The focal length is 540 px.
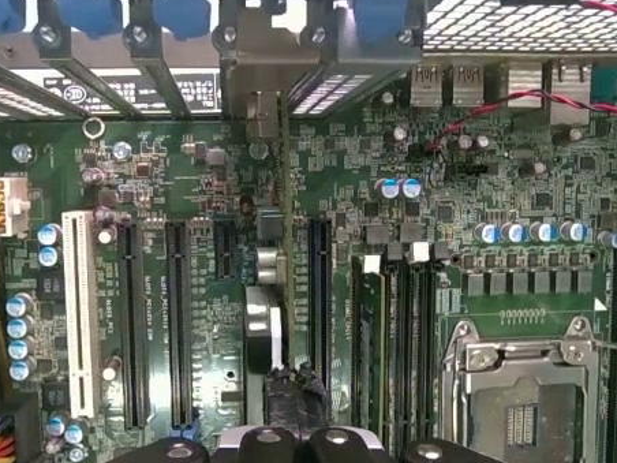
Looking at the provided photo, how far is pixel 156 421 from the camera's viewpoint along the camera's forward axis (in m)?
0.235

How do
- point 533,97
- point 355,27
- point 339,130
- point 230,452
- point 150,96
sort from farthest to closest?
point 339,130 > point 533,97 > point 150,96 > point 355,27 > point 230,452

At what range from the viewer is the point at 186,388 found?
0.234m

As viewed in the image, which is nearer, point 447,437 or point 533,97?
point 533,97

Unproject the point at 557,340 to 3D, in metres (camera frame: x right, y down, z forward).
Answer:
(0.114, 0.050, 0.256)

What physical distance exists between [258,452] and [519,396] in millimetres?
192

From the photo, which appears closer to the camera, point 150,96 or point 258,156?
point 150,96

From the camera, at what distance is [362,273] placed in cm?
23.3

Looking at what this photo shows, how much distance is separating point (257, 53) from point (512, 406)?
21.0 centimetres

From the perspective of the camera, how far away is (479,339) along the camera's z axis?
253 millimetres

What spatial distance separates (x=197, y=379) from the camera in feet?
0.773

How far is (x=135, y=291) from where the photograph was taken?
0.743 feet

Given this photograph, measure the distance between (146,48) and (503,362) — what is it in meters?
0.209

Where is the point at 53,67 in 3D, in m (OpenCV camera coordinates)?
(-0.061, -0.039, 0.123)

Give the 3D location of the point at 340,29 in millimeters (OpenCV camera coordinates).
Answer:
(7, -47, 124)

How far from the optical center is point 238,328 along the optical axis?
9.33 inches

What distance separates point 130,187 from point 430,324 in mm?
146

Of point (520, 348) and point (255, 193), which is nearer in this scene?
point (255, 193)

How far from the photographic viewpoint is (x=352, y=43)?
12.5 cm

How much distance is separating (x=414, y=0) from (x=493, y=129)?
134 mm

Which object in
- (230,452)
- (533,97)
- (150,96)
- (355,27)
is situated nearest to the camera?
(230,452)

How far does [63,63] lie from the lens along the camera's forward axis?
12.1 cm

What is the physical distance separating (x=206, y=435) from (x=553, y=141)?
205 millimetres
